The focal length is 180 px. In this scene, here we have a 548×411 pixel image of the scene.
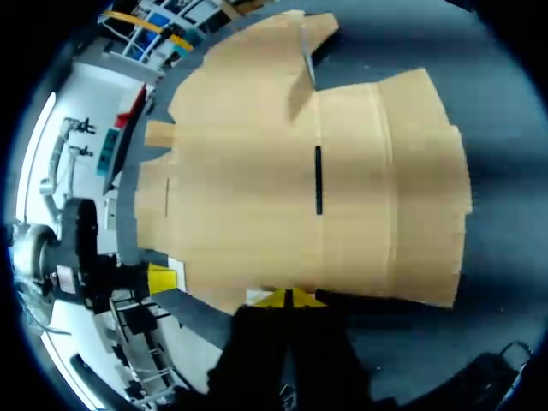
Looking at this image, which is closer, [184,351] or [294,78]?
[294,78]

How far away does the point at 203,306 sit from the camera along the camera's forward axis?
0.500 ft

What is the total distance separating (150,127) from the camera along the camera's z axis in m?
0.154

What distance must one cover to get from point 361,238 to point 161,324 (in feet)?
9.738

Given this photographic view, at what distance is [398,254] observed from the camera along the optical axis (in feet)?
0.271

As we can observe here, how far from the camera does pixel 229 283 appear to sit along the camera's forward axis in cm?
13.4

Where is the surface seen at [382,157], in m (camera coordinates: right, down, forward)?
(0.056, -0.037, 0.090)

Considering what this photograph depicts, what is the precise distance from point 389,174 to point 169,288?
0.228m

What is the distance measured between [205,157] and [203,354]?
2.049 metres

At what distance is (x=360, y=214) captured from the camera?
0.094 meters

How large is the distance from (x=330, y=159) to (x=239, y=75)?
16.6cm

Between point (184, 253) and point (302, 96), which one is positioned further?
point (184, 253)

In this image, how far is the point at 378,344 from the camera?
82 mm

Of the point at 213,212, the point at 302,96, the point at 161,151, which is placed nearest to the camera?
the point at 302,96

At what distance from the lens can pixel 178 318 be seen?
180mm

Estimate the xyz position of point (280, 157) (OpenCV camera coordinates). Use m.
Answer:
(-0.004, -0.044, 0.120)

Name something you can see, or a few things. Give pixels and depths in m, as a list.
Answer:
- box (292, 197): 0.114 m

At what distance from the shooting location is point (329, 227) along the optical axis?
0.335 feet
